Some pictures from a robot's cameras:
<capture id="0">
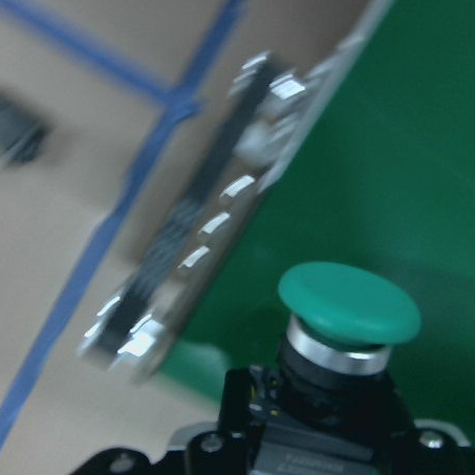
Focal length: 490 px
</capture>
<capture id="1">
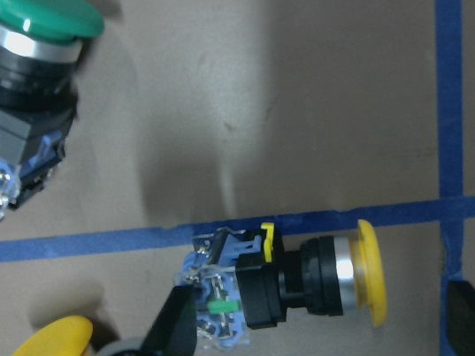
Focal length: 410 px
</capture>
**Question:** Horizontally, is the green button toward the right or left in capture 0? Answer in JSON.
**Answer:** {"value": "right"}

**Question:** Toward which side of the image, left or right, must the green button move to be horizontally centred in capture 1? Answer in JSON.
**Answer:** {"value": "right"}

